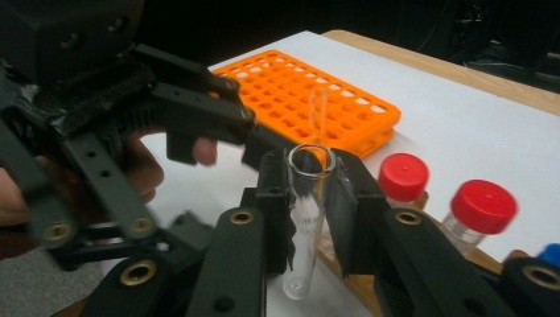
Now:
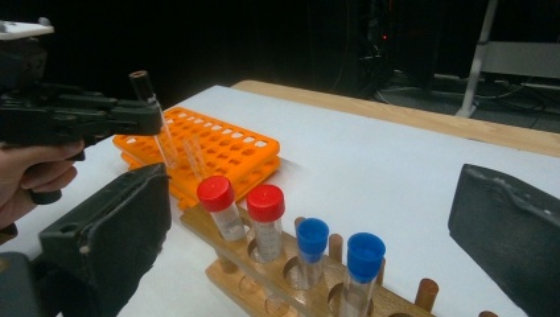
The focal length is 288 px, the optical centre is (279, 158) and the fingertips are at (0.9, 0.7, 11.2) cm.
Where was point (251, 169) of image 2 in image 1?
[368, 138]
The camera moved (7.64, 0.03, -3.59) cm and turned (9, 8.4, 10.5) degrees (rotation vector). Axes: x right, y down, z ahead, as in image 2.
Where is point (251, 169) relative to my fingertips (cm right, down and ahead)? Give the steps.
Same point in image 1: (368, 138)
Lens distortion: small
With the camera's turn undone = (368, 138) rotated by (-9, -8.4, -10.5) degrees = (323, 171)
Shift in x = 323 − 251 = 72 px
Pixels from centre = 323 − 279 = 44 px
Depth = (focal length × move right − pixels from centre × move ahead) / shift = (288 × 7.64 − 44 × (-3.59)) / 72 = (2200.32 − (-157.96)) / 72 = 2358.28 / 72 = 32.8 cm
Right of the camera = (x − centre x) × depth / focal length = (251 − 279) × 32.8 / 288 = -3.2 cm
Down from the camera = (y − centre y) × depth / focal length = (169 − 158) × 32.8 / 288 = 1.3 cm
Offset = (right, down, depth) − fingertips = (-3.2, 1.3, 32.8) − (0.9, 0.7, 11.2) = (-4.1, 0.6, 21.6) cm
Between the fingers? no
